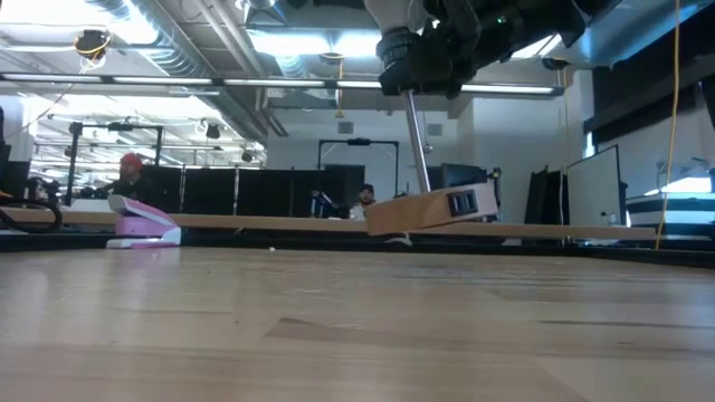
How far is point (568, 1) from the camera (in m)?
0.368
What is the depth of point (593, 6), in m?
0.387
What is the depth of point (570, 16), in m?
0.375
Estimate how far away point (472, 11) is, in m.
0.318
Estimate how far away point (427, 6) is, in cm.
43.5
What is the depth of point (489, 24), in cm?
37.8
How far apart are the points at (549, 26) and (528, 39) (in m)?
0.022
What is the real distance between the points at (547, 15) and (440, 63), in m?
0.119
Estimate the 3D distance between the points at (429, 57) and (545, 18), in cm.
12.3
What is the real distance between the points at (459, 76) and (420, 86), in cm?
6.4
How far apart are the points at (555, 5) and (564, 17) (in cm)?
1.7
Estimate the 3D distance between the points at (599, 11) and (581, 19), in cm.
4.5
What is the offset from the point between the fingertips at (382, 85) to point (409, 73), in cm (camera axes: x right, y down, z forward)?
2.7, -0.3, -3.2
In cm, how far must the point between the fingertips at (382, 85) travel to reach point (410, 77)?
4.3
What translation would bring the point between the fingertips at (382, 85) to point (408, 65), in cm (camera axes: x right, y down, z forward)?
2.5, -1.1, -3.3
